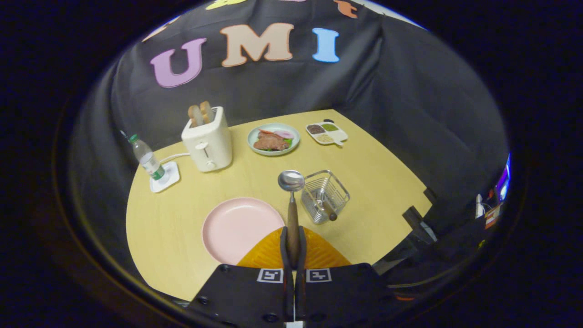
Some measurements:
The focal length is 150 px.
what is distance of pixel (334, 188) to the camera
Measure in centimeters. about 35.1 centimeters
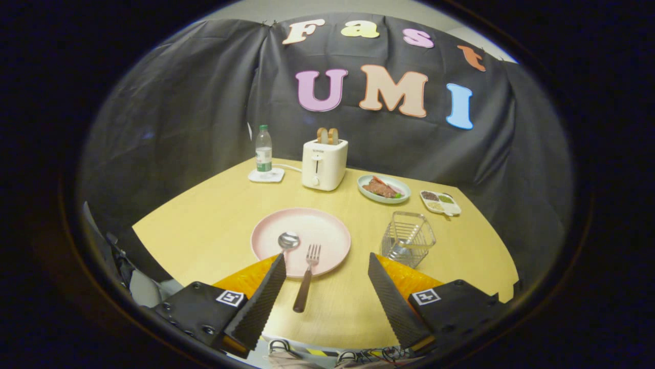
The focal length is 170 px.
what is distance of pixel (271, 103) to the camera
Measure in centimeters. about 83.1 centimeters
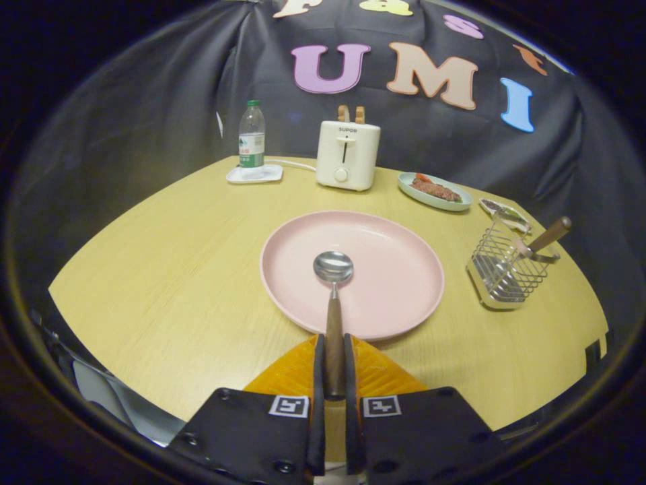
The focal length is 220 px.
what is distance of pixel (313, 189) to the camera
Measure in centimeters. about 47.5 centimeters
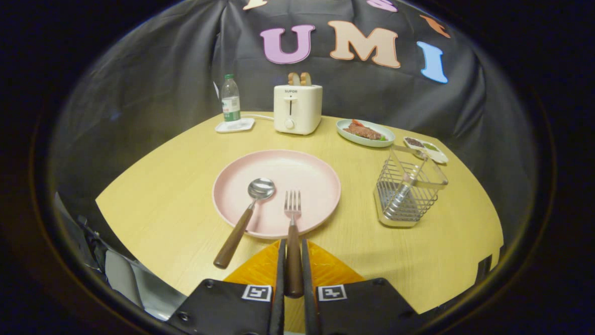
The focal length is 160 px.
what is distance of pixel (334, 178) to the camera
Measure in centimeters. about 27.5 centimeters
